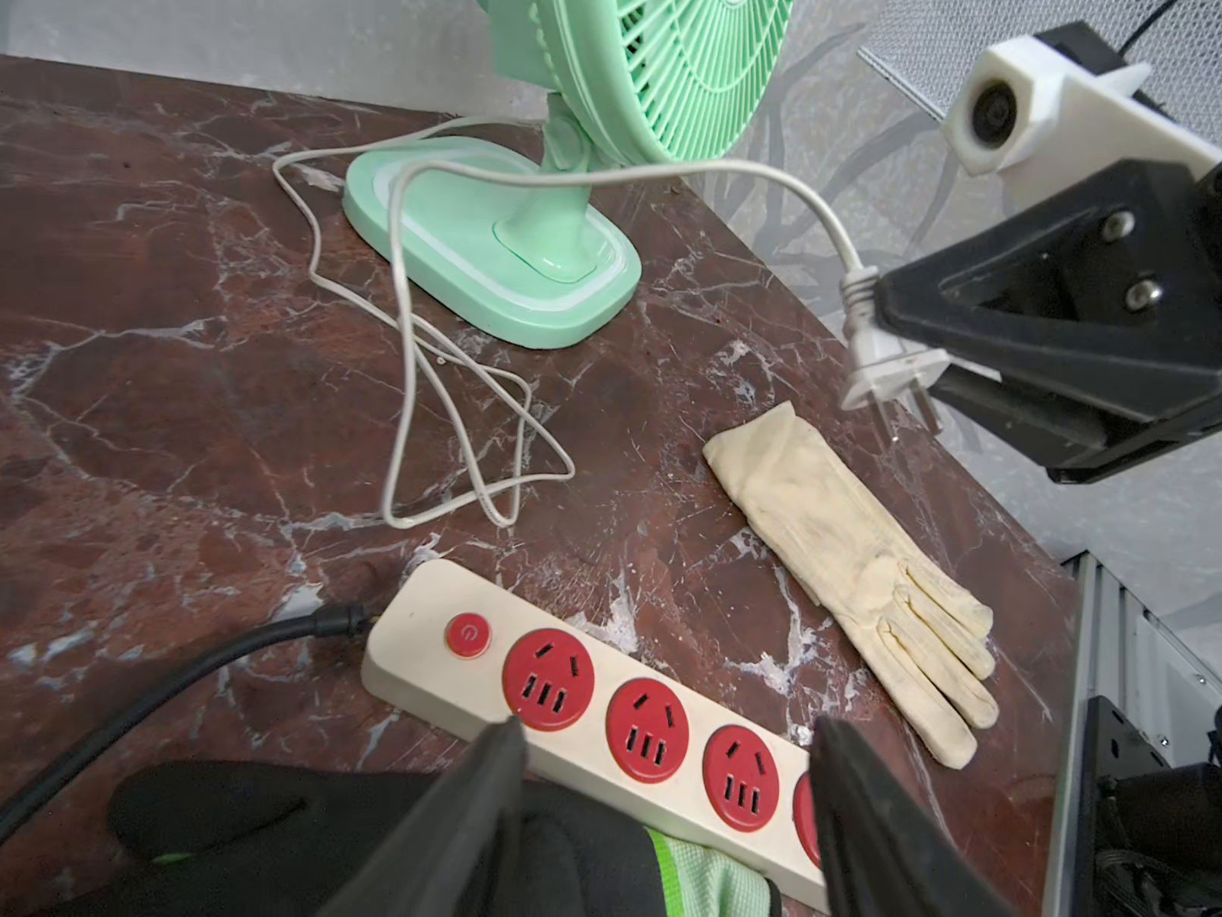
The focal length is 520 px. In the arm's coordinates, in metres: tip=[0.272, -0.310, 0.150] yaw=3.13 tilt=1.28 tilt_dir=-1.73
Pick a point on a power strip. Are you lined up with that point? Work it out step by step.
Power strip: at (448, 663)
Where the gripper would land, going straight down: (498, 867)
Error right in the picture ≈ -0.037 m
Error up in the picture ≈ 0.052 m
Picture right, in the arm's axes = (cos(yaw), sin(yaw)) = (cos(3.13), sin(3.13)) = (-1.000, 0.012)
Picture up, in the arm's axes = (-sin(yaw), cos(yaw)) = (-0.012, -1.000)
Move = error right × picture right + error up × picture up = -0.037 × (-1.000, 0.012) + 0.052 × (-0.012, -1.000) = (0.036, -0.052) m
New position = tip + move = (0.272, -0.310) + (0.036, -0.052) = (0.308, -0.362) m
Length of the move = √(0.036² + (-0.052)²) = 0.063 m
Lined up (within 0.02 m)? 0.063 ≥ 0.02, so no
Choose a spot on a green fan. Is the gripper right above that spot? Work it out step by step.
Green fan: at (651, 74)
Where the gripper would land, going straight down: (498, 867)
Error right in the picture ≈ -0.026 m (measured parallel to the ground, though from here the point appears right of the landing spot)
Error up in the picture ≈ 0.255 m
Picture right, in the arm's axes = (cos(yaw), sin(yaw)) = (cos(3.13), sin(3.13)) = (-1.000, 0.012)
Picture up, in the arm's axes = (-sin(yaw), cos(yaw)) = (-0.012, -1.000)
Move = error right × picture right + error up × picture up = -0.026 × (-1.000, 0.012) + 0.255 × (-0.012, -1.000) = (0.023, -0.255) m
New position = tip + move = (0.272, -0.310) + (0.023, -0.255) = (0.295, -0.565) m
Length of the move = √(0.023² + (-0.255)²) = 0.256 m
Lined up (within 0.02 m)? 0.256 ≥ 0.02, so no
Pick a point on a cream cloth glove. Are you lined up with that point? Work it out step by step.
Cream cloth glove: at (916, 625)
Where the gripper would land, going straight down: (498, 867)
Error right in the picture ≈ 0.256 m
Error up in the picture ≈ 0.140 m
Picture right, in the arm's axes = (cos(yaw), sin(yaw)) = (cos(3.13), sin(3.13)) = (-1.000, 0.012)
Picture up, in the arm's axes = (-sin(yaw), cos(yaw)) = (-0.012, -1.000)
Move = error right × picture right + error up × picture up = 0.256 × (-1.000, 0.012) + 0.140 × (-0.012, -1.000) = (-0.258, -0.137) m
New position = tip + move = (0.272, -0.310) + (-0.258, -0.137) = (0.014, -0.447) m
Length of the move = √((-0.258)² + (-0.137)²) = 0.292 m
Lined up (within 0.02 m)? 0.292 ≥ 0.02, so no
